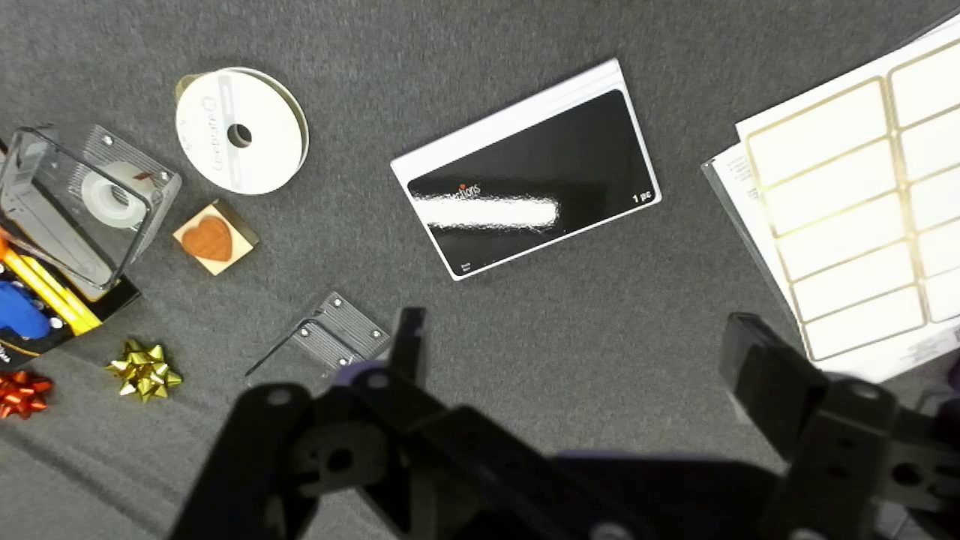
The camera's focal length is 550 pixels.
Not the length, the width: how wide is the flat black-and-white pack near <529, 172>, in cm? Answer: 12.8 centimetres
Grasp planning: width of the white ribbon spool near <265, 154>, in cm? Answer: 10.4 centimetres
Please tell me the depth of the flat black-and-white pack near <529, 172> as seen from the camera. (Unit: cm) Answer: 46.7 centimetres
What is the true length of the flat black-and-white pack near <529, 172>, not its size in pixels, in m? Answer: 0.202 metres
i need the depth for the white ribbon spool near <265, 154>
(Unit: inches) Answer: 17.7 inches
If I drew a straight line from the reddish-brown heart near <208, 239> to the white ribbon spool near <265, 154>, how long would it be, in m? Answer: 0.100 metres
